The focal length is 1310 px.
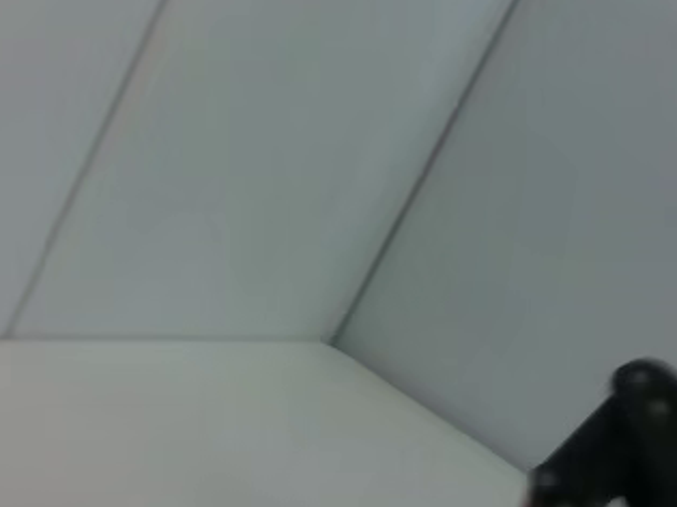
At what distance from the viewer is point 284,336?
958mm

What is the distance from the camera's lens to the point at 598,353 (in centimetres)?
94.7

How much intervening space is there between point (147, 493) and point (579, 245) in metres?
0.459

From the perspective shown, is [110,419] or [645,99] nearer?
[110,419]

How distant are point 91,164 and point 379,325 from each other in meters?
0.405

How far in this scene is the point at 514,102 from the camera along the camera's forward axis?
0.980 metres

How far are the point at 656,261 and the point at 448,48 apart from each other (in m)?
0.211

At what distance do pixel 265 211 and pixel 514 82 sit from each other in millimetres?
252

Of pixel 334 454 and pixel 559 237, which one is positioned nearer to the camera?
pixel 334 454

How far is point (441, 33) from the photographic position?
2.980 feet

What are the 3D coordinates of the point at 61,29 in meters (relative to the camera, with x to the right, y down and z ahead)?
(-0.124, -0.101, 0.589)

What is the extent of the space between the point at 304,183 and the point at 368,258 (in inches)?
6.57

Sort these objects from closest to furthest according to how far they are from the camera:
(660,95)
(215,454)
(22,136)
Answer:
(22,136) < (215,454) < (660,95)

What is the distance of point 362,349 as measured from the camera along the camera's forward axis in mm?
1022

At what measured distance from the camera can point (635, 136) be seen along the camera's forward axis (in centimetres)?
94.2

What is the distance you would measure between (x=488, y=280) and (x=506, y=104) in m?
0.132

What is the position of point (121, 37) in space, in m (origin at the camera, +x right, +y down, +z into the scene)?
(-0.104, -0.103, 0.626)

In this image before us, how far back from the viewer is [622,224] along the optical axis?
3.094ft

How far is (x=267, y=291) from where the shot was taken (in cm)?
89.7

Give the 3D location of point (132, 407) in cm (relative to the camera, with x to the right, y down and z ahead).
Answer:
(-10.8, 8.1, 68.4)

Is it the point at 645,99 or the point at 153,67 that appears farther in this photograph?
the point at 645,99

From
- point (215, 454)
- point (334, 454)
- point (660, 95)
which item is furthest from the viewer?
point (660, 95)

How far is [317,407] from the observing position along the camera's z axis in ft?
2.798
